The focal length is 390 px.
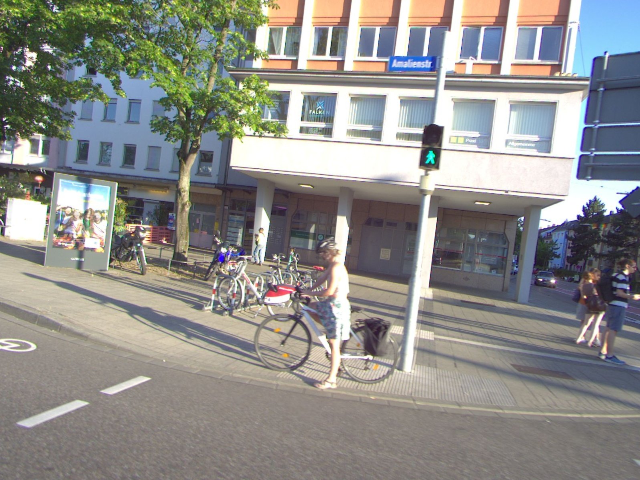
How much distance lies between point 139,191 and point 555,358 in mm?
26393

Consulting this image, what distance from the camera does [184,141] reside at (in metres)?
13.0

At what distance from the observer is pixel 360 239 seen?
891 inches

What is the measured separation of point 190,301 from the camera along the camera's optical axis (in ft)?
26.2

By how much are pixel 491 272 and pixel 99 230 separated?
63.5 ft

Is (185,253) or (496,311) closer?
(496,311)

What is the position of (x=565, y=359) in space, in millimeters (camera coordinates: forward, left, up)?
(7243, -4656, -2171)

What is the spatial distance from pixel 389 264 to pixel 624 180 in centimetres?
1491

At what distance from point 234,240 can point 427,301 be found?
14.9m

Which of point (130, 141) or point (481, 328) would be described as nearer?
point (481, 328)

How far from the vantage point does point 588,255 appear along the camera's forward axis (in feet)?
244

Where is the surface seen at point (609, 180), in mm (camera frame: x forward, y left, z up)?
(7731, -5825, 1155)

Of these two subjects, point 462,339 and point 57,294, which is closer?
point 57,294

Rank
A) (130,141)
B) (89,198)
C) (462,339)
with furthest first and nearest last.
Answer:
1. (130,141)
2. (89,198)
3. (462,339)

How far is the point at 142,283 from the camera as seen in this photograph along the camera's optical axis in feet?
31.7

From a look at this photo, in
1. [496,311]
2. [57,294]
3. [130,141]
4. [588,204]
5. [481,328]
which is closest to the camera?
[57,294]

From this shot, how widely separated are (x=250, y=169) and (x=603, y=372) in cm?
1436

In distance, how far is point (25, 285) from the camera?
739 cm

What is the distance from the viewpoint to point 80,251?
10.6m

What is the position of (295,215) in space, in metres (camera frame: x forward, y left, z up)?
(24.06, 1.47, 1.40)

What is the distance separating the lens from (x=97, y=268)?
1075 cm

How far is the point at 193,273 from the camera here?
1301cm

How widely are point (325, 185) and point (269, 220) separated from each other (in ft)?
11.9
